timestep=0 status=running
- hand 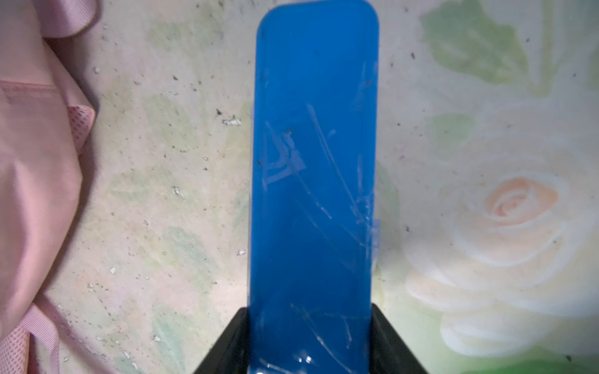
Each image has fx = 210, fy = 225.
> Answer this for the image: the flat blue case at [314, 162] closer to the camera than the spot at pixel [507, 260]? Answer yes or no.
yes
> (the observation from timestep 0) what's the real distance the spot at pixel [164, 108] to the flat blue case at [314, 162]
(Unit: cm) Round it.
11 centimeters
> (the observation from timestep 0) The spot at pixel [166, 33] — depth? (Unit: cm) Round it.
13 centimeters
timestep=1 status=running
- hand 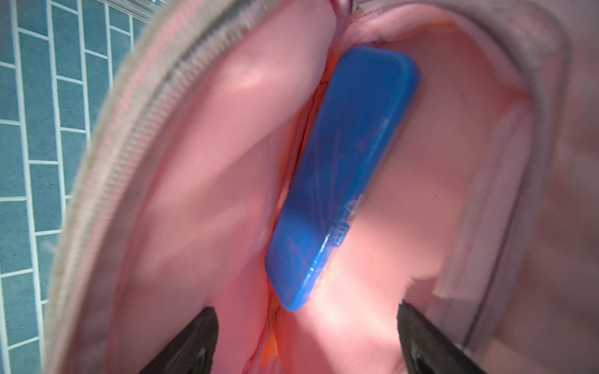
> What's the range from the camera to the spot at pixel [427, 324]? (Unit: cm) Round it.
8 centimeters
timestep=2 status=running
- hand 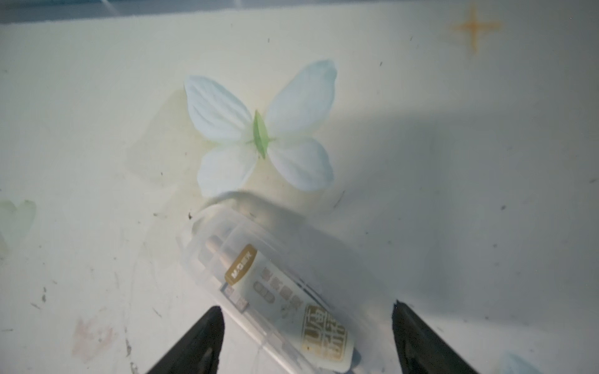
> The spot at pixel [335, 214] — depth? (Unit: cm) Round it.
13 centimeters
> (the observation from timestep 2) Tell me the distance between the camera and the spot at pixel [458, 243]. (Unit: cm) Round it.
12 centimeters
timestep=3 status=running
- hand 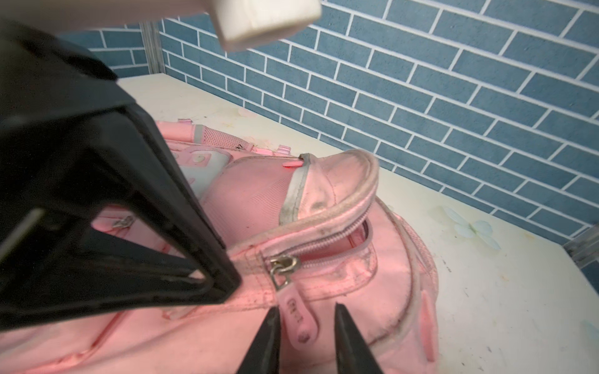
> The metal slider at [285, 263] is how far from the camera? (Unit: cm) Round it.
10 centimeters
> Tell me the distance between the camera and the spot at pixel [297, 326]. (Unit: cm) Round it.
10 centimeters
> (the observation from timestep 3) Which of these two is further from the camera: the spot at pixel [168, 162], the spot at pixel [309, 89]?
the spot at pixel [309, 89]
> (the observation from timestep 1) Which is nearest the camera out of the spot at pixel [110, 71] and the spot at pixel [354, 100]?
the spot at pixel [354, 100]
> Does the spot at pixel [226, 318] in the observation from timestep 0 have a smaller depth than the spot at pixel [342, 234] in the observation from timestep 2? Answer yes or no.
no
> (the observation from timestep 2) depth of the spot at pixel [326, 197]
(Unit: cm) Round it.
13 centimeters
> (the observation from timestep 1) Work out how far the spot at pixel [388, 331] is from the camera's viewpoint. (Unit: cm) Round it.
11 centimeters
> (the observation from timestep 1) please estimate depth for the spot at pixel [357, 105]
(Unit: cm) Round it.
13 centimeters
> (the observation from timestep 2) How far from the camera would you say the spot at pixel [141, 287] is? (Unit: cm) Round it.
14 centimeters
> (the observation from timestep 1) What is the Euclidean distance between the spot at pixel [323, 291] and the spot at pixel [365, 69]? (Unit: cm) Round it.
13 centimeters
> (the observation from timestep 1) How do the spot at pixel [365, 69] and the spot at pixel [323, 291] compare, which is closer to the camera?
the spot at pixel [365, 69]
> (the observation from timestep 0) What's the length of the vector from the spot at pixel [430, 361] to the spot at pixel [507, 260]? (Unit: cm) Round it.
7 centimeters
